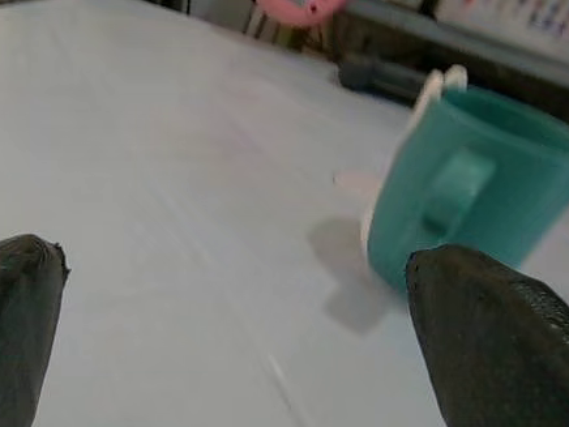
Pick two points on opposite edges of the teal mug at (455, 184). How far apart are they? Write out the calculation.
True size ≈ 7.4 cm
Edge pixels: (404, 142), (533, 248)
Size in the image = √((533 - 404)² + (248 - 142)²) = 167 px
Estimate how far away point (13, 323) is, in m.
0.075
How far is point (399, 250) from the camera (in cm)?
24.7
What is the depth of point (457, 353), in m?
0.085
